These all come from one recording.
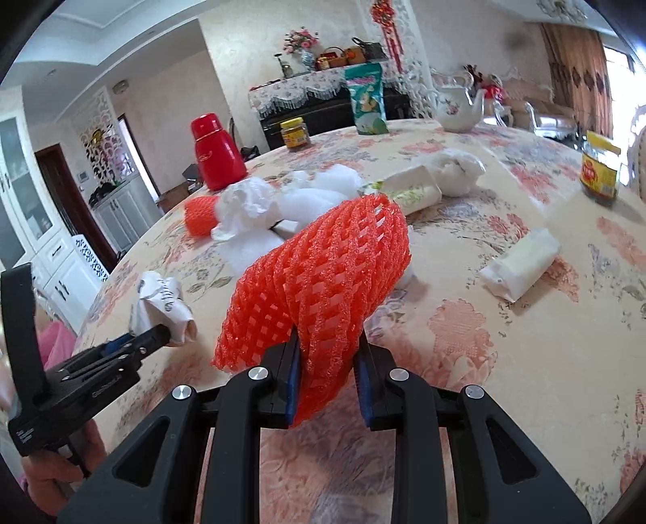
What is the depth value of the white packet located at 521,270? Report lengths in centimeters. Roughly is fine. Approximately 16 cm
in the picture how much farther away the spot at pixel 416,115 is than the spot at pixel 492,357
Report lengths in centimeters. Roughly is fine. Approximately 203 cm
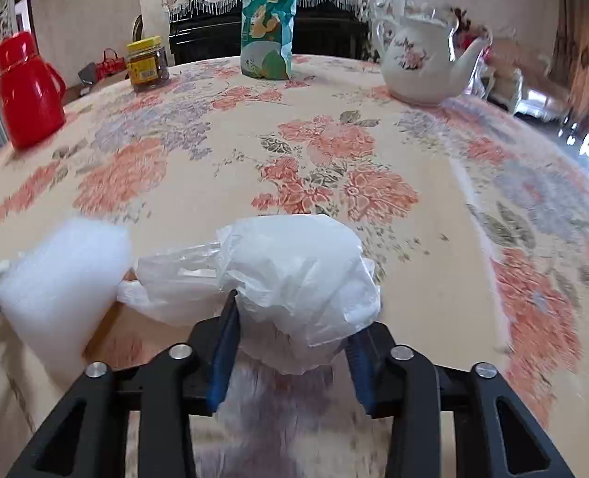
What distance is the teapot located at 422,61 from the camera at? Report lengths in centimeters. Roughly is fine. Approximately 33 cm
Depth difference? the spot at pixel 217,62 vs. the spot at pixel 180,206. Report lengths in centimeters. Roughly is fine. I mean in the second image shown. Approximately 39 cm
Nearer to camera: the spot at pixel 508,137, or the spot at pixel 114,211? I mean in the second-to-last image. The spot at pixel 508,137
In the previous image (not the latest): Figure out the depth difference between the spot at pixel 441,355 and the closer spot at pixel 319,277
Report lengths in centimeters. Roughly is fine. Approximately 5 cm
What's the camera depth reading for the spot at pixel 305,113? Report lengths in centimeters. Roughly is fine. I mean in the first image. Approximately 208 cm
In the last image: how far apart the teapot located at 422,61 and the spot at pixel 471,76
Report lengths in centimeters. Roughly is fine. Approximately 8 cm
